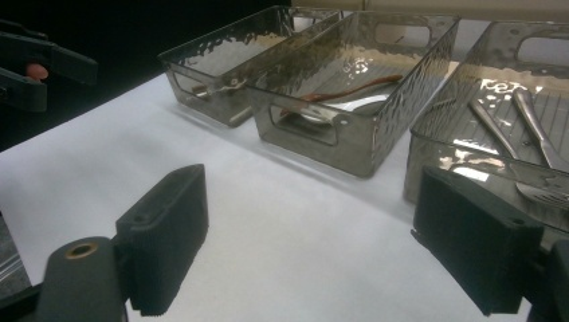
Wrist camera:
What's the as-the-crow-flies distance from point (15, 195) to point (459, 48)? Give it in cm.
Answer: They're about 66.2 cm apart.
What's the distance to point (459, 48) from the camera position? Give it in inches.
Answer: I'd say 18.3 in.
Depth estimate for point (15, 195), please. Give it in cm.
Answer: Estimated at 36.0 cm.
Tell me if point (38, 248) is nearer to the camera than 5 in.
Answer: nope
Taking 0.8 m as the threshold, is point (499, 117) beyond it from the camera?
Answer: nope
